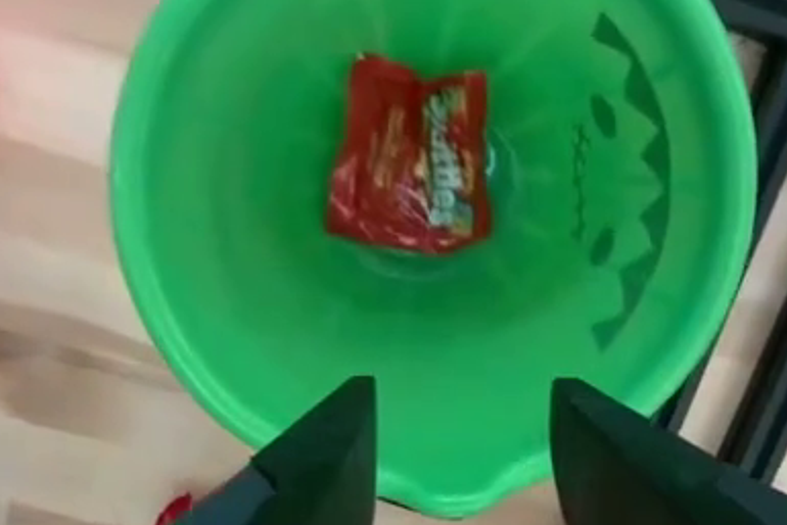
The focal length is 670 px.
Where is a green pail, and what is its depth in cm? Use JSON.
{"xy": [626, 327], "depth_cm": 20.7}
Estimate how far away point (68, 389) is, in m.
0.32
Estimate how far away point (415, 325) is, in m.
0.28
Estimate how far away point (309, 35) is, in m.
0.22
